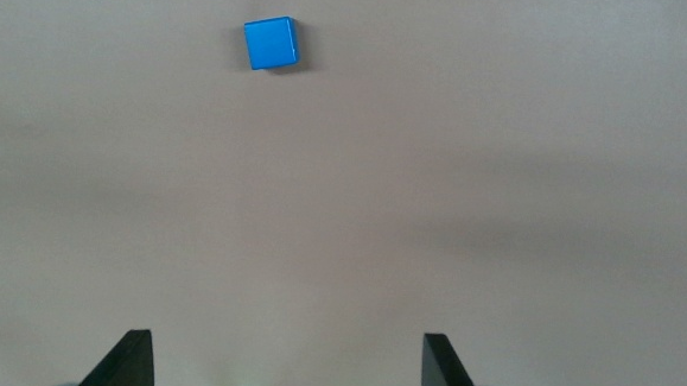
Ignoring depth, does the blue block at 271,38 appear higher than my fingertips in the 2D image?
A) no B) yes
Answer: B
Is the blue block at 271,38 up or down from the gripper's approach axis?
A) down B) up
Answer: B
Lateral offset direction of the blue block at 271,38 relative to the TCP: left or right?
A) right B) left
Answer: B
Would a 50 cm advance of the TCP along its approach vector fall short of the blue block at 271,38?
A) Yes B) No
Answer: B
